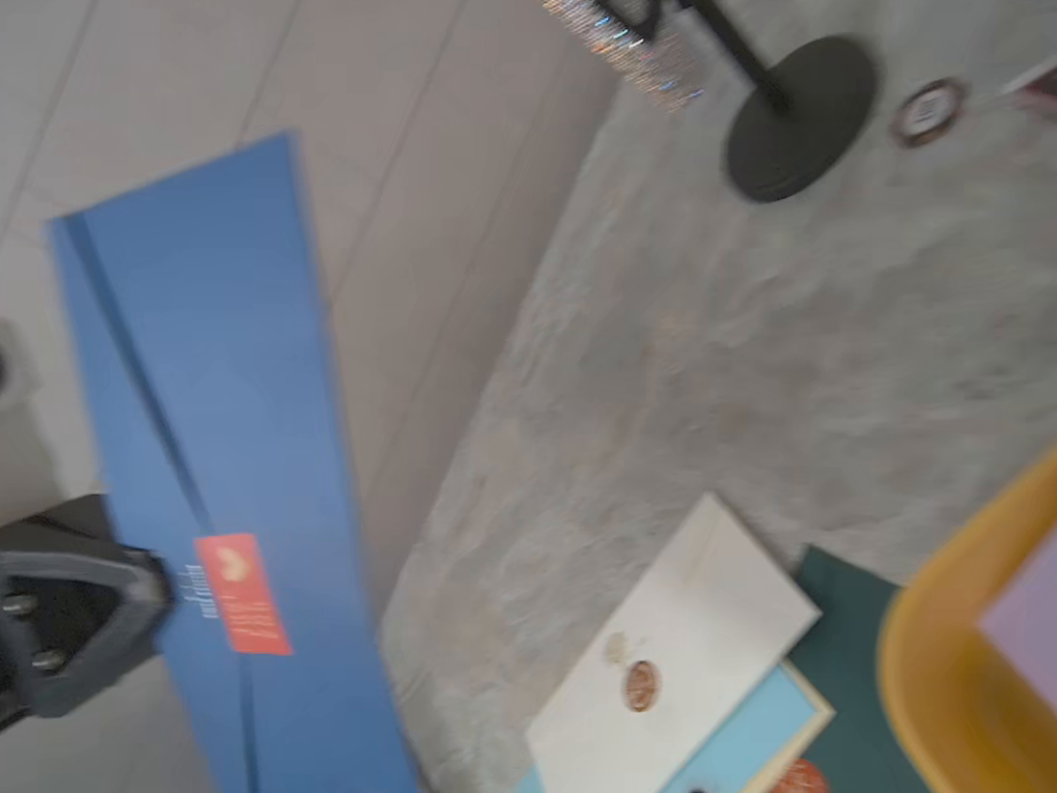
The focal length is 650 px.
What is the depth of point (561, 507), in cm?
55.7
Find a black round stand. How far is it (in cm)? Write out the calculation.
Position in the image: (791, 142)
Endpoints: (758, 86), (843, 152)
Span in the image = sqrt((843 - 758)**2 + (152 - 86)**2) = 108 px
True span ~ 7.4 cm
Distance = focal length * true span / span in the image = 650 * 7.4 / 108 = 44.5 cm
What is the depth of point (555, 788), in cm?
46.0
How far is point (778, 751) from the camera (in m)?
0.346
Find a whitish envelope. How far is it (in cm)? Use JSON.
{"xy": [713, 612], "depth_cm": 40.5}
